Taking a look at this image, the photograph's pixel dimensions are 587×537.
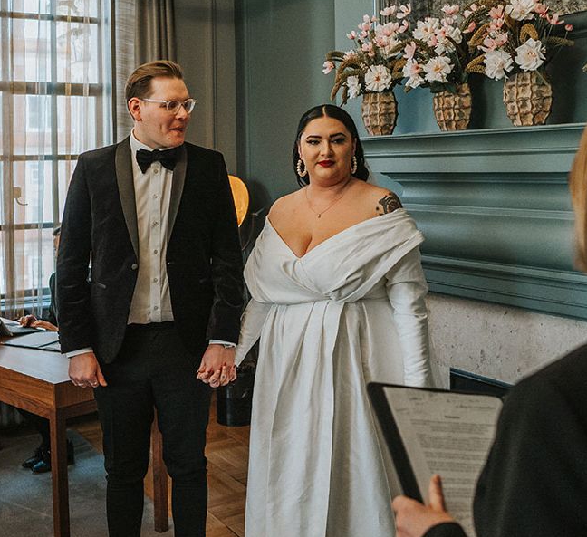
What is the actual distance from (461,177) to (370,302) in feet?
2.61

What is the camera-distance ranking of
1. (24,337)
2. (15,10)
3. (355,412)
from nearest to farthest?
1. (355,412)
2. (24,337)
3. (15,10)

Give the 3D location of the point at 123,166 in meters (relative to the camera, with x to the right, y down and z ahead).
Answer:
(-0.51, -0.30, 2.37)

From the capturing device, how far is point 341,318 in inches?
93.0

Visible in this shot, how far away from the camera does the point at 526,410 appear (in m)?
0.75

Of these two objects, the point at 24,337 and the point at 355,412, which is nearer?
the point at 355,412

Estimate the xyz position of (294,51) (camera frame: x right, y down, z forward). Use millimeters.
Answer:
(7, -1214, 4465)

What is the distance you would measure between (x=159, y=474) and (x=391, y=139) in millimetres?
1602

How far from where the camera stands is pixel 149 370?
2.36 metres

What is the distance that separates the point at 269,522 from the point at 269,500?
0.07 meters

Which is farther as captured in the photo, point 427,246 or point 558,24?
point 427,246

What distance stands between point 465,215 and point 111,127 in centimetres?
237

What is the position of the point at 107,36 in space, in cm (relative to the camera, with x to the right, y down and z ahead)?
(-105, -131, 451)

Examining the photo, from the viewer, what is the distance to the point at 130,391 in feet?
7.79

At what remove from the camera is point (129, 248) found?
2.33 metres

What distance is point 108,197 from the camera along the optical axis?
2.34 m

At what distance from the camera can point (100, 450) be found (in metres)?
4.10

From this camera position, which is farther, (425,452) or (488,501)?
(425,452)

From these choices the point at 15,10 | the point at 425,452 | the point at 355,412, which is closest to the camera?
the point at 425,452

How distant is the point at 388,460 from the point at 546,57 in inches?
53.5

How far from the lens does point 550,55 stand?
2.55 metres

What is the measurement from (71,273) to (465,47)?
1.53m

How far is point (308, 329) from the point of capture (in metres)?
2.40
